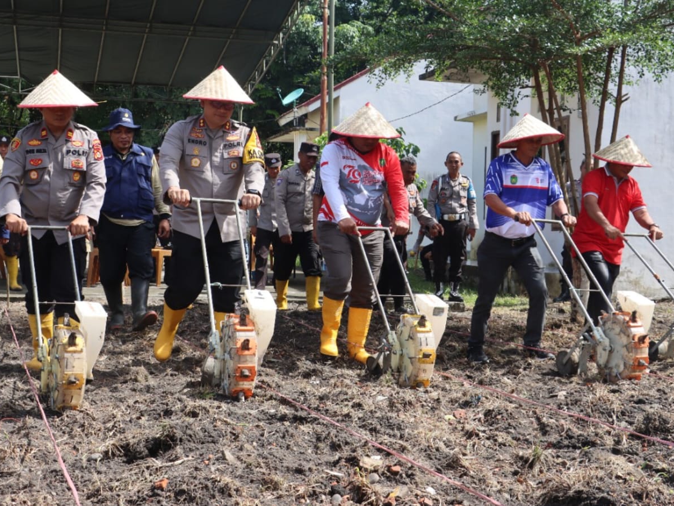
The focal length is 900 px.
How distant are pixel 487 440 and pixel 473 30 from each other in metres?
4.70

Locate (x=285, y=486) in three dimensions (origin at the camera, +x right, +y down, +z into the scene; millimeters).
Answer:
(-215, 981, 3801)

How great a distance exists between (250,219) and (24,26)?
163 inches

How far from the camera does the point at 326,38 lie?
24.0m

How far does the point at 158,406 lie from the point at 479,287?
310 cm

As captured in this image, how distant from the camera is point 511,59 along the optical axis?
28.7ft

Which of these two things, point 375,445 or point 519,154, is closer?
point 375,445

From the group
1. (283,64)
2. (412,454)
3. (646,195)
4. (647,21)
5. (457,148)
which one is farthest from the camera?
(283,64)

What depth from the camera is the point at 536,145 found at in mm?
6983

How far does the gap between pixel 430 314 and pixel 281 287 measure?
430 centimetres

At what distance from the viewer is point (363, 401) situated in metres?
5.24

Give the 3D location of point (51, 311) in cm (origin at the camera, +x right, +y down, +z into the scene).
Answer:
(-191, 39, 609)

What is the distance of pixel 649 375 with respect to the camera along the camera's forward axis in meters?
6.51

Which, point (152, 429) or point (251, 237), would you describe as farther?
point (251, 237)

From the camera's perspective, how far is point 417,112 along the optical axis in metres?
24.3

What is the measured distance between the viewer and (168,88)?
564 inches

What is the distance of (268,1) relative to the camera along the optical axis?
1156 cm

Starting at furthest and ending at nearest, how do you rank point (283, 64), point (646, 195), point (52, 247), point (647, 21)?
point (283, 64) > point (646, 195) > point (647, 21) > point (52, 247)

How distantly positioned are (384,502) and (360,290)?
308 cm

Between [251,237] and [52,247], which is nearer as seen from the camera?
[52,247]

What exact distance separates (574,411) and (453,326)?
3798mm

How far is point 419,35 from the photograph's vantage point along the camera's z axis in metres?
8.75

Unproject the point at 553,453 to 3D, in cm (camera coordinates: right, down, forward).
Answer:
(107, 99, 444)
